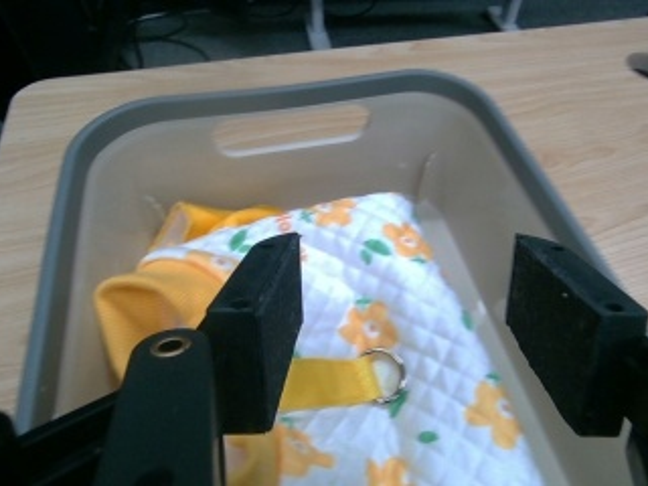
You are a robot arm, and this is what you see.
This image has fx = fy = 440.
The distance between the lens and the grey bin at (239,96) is 21.4 cm.
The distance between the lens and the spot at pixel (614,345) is 6.7 cm.
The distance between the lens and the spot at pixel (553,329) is 8.0 cm.
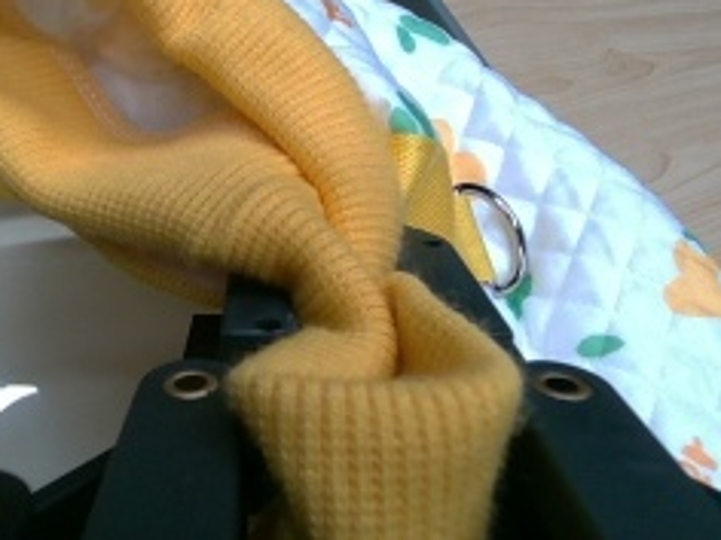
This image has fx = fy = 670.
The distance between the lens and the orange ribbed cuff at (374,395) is 6.4 cm.
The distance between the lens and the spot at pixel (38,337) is 20.1 cm.
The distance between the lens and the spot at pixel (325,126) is 9.4 cm.
